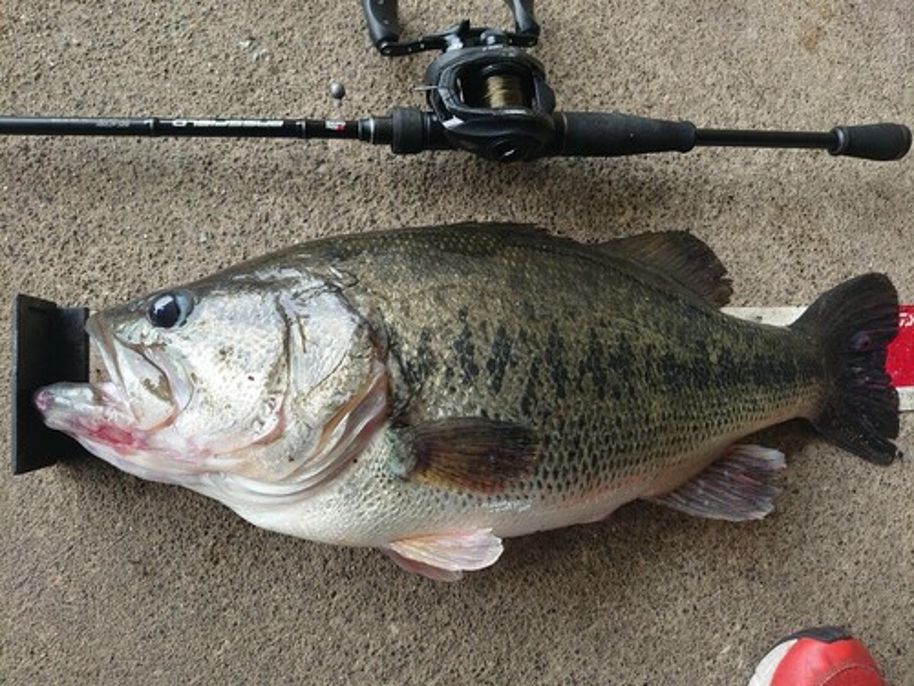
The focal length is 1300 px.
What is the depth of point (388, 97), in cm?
94.4
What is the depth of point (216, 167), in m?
0.91
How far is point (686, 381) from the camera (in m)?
0.86
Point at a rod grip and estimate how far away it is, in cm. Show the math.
Position in the image: (620, 134)
Opposite edges: (563, 134), (693, 136)
Apparent size = √((693 - 563)² + (136 - 134)²) = 130 px
Physical size ≈ 9.0 cm
Distance = focal length × physical size / apparent size = 1300 × 9.0 / 130 = 90.0 cm
